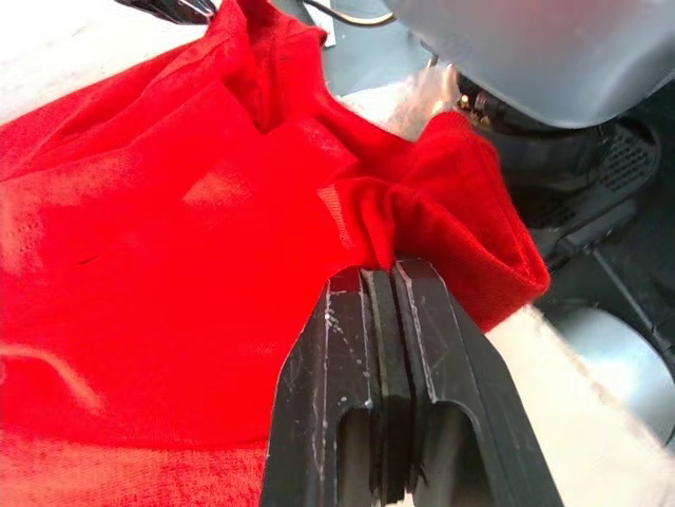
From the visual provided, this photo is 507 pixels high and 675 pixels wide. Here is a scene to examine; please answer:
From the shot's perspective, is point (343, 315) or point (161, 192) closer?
point (343, 315)

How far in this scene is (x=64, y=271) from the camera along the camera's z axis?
4.56 inches

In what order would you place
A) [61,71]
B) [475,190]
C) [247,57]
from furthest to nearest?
[61,71] > [247,57] > [475,190]

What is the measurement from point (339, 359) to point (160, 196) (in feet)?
0.285

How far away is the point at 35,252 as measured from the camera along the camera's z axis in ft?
0.388

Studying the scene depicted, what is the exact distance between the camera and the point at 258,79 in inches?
6.00

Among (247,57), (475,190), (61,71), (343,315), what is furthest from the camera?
(61,71)

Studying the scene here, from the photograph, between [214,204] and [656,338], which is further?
[656,338]

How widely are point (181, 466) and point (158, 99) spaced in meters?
0.116

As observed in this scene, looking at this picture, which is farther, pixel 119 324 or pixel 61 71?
pixel 61 71

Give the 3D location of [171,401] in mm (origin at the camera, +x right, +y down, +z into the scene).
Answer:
(-39, 35, 95)

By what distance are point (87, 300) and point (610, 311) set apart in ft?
0.780

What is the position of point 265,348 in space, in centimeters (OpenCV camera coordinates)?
(-1.7, 2.2, 9.6)

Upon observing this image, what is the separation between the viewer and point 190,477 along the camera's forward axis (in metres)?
0.086

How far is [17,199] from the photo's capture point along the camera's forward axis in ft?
0.387

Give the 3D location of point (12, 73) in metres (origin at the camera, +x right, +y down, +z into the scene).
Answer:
(-0.183, -0.100, 0.228)

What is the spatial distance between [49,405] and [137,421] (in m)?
0.025

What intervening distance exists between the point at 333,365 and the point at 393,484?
0.023 m

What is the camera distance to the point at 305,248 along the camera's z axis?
0.104 m

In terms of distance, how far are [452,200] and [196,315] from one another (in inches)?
2.71

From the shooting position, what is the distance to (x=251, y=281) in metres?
0.104

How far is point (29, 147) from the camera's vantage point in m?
0.148

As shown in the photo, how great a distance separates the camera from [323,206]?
10.6 centimetres
